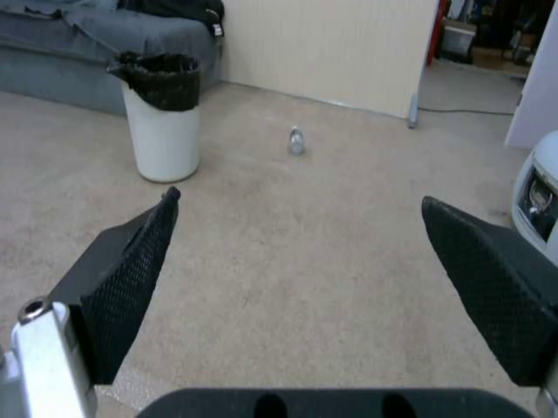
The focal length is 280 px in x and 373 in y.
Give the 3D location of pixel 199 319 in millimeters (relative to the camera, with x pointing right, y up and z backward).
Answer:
(-154, -155, -542)

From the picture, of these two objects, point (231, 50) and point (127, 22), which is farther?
point (231, 50)

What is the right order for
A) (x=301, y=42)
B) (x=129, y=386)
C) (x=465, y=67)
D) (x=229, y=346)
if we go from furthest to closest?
(x=465, y=67), (x=301, y=42), (x=229, y=346), (x=129, y=386)

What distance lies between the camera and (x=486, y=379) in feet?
1.62

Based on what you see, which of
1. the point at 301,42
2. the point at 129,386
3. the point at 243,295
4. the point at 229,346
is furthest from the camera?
the point at 301,42

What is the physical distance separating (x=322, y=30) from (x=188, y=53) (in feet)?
2.50

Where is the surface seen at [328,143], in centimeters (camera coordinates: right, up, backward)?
(21.3, 22.2, -125.3)

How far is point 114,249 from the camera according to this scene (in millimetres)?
84

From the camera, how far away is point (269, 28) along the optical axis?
1702 mm

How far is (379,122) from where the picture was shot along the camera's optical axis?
1551 mm

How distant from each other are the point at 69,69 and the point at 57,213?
2.619ft

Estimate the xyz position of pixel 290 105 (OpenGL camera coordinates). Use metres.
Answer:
(0.061, 0.451, -1.630)

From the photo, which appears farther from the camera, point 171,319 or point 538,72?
point 538,72

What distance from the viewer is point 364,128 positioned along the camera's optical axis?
4.796 feet

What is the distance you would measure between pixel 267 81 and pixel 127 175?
1.12m

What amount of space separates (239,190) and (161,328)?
44.5cm

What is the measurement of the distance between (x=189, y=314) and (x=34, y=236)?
43.8cm

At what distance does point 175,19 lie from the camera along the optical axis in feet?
4.77

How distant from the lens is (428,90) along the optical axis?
2.29 m

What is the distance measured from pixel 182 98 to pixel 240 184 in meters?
0.26

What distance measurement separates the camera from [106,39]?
1158 mm

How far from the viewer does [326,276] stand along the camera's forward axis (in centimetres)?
65.1

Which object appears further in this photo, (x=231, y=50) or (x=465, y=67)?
(x=465, y=67)
